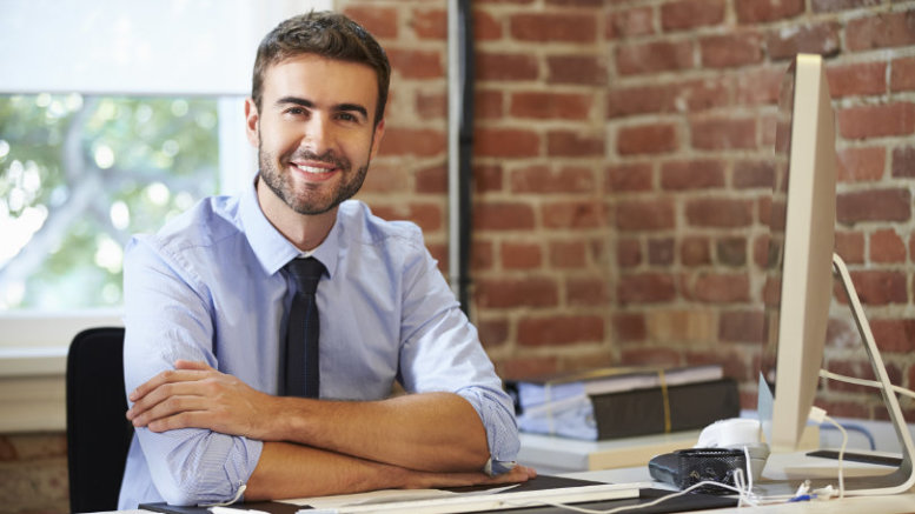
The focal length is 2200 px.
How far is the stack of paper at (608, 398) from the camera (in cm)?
316.8
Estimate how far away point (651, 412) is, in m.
3.168
